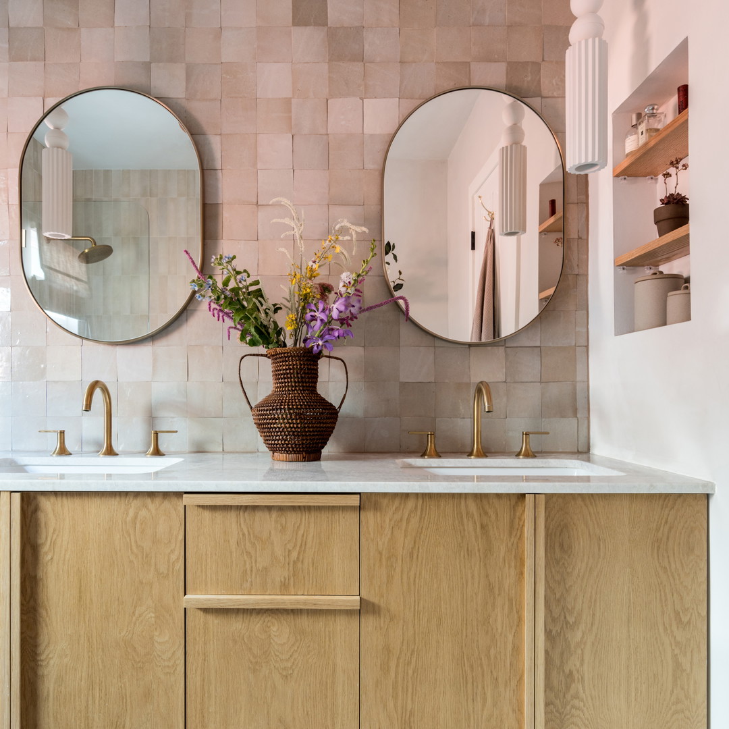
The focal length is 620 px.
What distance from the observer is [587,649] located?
1405 mm

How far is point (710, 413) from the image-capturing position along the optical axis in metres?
1.37

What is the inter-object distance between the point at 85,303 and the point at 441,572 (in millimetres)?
1439

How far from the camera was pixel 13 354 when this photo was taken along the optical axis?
2.09 m

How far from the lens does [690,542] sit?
139 cm

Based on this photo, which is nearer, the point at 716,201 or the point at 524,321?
the point at 716,201

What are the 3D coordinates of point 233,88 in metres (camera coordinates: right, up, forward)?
(-0.44, 0.93, 2.08)

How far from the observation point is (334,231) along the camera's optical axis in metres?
2.04

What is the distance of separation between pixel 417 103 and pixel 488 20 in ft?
1.20

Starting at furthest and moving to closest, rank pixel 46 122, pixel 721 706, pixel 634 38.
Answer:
pixel 46 122 → pixel 634 38 → pixel 721 706

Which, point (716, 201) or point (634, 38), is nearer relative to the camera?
point (716, 201)

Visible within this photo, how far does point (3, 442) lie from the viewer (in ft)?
6.79

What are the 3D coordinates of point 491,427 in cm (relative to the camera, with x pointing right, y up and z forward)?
(42, -21, 207)

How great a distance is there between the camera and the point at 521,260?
2.04m

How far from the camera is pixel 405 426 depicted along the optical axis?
2066 mm

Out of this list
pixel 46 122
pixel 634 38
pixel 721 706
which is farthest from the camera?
pixel 46 122

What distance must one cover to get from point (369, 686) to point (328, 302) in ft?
3.55

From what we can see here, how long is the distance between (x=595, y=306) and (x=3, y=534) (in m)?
1.79

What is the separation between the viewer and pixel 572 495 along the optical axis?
1.41m

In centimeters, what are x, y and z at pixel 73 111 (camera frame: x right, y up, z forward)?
(-97, 85, 207)

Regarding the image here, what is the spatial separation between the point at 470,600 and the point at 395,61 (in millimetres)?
1698

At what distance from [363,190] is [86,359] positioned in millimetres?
1091

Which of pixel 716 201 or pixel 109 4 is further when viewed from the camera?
pixel 109 4
